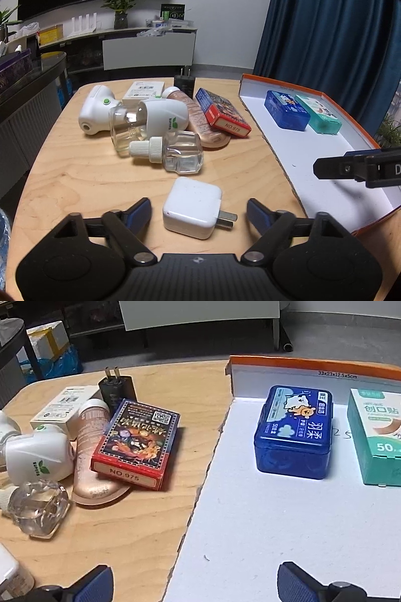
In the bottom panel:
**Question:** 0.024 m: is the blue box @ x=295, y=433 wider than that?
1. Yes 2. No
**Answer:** 1

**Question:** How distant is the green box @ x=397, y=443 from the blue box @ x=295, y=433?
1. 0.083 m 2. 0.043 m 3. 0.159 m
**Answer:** 1

